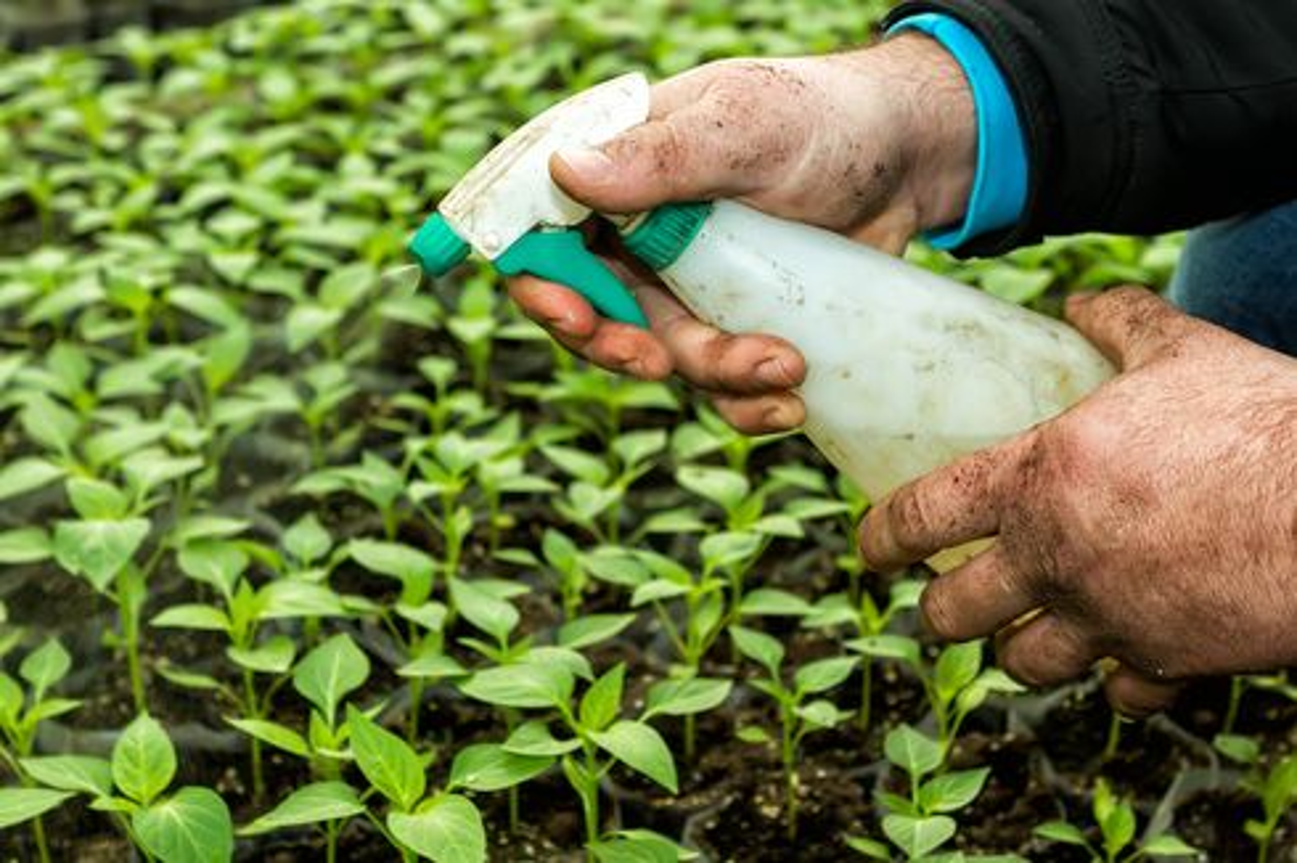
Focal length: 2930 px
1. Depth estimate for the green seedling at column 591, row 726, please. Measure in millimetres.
The depth is 924 mm.
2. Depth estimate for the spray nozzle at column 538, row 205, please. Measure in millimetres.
The depth is 873 mm.
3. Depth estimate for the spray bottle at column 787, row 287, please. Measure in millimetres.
The depth is 895 mm.
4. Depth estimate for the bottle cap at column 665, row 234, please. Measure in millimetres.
The depth is 888 mm.
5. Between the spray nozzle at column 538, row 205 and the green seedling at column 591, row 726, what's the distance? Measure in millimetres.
Looks like 169 mm.
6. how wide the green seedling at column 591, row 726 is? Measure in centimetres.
I'd estimate 6.8 cm.
